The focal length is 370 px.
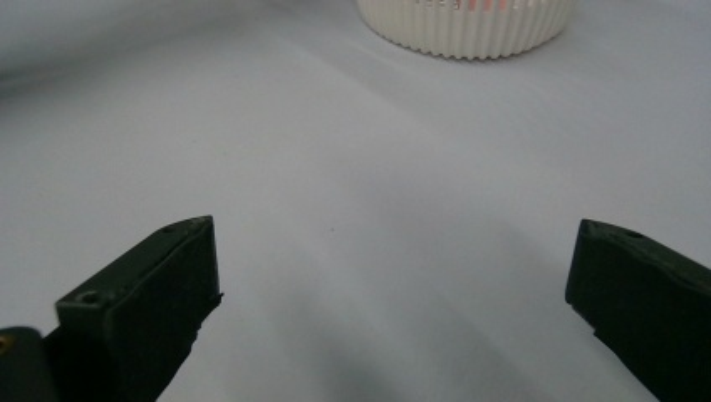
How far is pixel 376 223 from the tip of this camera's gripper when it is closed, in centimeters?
4.4

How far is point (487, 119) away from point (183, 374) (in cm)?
17.6

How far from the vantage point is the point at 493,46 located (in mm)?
210

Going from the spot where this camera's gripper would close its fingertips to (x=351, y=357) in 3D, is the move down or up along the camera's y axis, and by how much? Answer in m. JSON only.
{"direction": "down", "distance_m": 0.047}

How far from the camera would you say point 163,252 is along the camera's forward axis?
0.071 meters

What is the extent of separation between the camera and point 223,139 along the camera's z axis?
202 mm

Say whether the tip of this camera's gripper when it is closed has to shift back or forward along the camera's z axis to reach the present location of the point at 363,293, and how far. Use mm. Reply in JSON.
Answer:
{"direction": "forward", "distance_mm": 25}

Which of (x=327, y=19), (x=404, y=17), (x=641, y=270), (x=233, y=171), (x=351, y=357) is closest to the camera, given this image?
(x=641, y=270)

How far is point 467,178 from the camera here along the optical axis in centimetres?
16.7

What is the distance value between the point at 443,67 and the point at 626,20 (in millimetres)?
127

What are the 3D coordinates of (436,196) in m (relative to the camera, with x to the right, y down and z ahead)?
(0.036, -0.002, 0.162)

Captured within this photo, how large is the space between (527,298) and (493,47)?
0.150 meters

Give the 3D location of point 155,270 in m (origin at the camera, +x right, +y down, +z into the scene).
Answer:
(-0.036, 0.013, 0.066)

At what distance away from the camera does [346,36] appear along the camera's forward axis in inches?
10.18

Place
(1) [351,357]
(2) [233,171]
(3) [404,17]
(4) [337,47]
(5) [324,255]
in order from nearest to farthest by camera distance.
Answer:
(1) [351,357]
(5) [324,255]
(2) [233,171]
(3) [404,17]
(4) [337,47]

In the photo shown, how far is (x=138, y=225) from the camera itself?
0.170m

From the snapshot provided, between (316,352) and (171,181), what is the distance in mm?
118

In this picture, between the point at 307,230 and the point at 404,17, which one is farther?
the point at 404,17

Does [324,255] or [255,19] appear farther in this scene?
[255,19]

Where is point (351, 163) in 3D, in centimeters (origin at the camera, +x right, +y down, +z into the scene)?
(-0.2, -1.8, 18.0)

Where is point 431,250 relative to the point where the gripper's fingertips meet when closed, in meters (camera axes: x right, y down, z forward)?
(0.022, 0.013, 0.033)

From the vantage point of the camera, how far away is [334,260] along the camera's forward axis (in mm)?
148

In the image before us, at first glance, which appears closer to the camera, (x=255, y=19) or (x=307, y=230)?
(x=307, y=230)

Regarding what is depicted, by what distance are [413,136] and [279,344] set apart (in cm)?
11.7

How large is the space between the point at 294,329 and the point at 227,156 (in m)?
0.104

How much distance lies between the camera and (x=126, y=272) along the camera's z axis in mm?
64

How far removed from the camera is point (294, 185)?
176 millimetres
